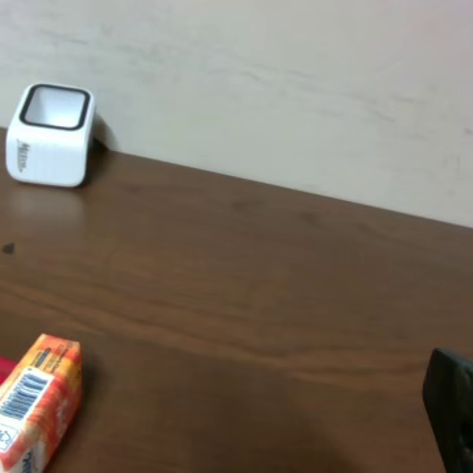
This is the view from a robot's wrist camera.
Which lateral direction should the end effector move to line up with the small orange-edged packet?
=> left
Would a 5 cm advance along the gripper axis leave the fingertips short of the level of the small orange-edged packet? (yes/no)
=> Yes.
